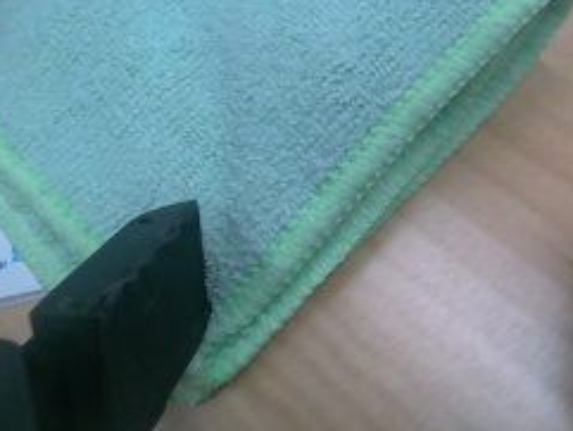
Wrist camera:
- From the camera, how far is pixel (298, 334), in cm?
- approximately 10.3 centimetres
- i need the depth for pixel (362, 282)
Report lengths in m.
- approximately 0.105 metres
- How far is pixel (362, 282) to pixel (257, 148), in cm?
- approximately 3.4 centimetres
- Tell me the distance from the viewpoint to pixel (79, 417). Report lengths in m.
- approximately 0.067 metres
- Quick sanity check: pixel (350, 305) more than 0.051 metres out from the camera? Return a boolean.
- true
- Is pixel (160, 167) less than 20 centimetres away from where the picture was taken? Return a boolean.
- true
